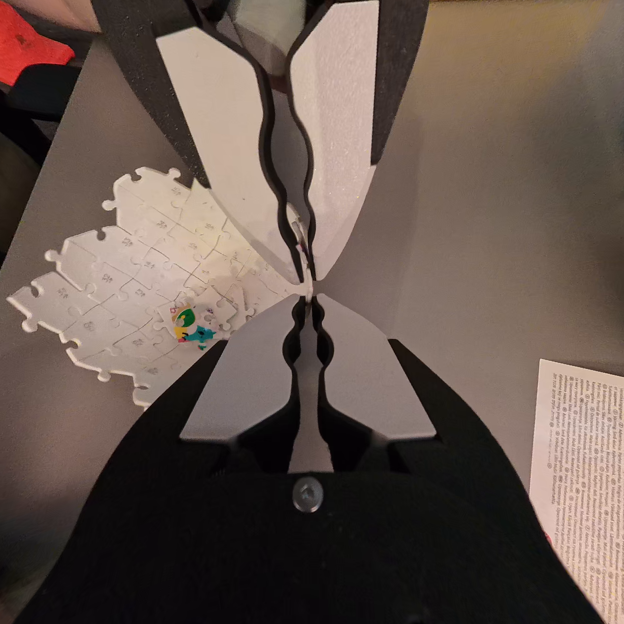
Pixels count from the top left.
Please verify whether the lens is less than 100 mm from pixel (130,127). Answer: No
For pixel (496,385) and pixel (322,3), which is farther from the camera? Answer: Pixel (496,385)
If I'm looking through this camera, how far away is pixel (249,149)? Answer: 91 mm
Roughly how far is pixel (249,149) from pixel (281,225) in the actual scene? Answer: 28 mm
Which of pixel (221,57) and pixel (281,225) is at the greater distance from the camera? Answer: Pixel (281,225)
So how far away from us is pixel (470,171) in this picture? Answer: 218 mm
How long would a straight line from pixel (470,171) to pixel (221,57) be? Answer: 216 mm
